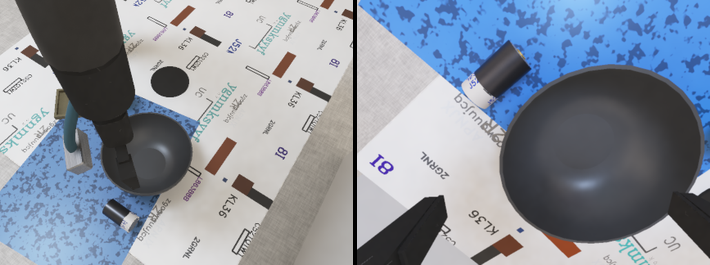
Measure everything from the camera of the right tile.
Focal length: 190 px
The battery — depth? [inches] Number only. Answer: 6.7
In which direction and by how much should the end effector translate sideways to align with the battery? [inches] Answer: left 1.7
